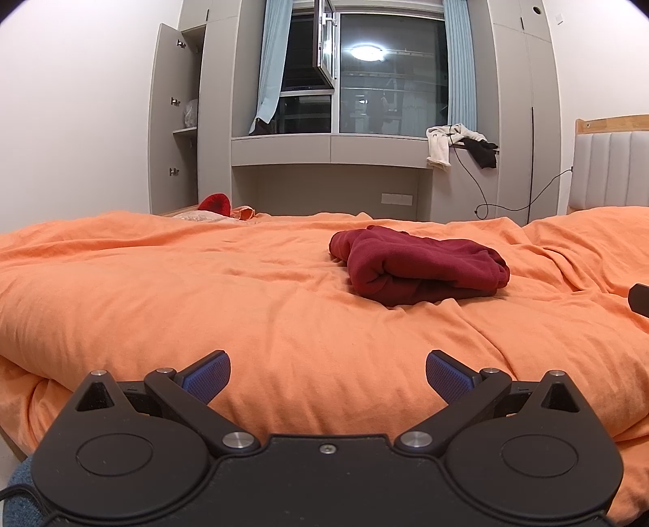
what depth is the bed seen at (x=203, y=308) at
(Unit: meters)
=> approx. 0.25 metres
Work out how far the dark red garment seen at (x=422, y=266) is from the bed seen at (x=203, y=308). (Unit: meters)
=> approx. 0.23 metres
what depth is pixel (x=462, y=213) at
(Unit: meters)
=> approx. 1.83 metres
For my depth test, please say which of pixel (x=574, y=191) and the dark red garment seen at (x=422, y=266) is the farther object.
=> pixel (x=574, y=191)
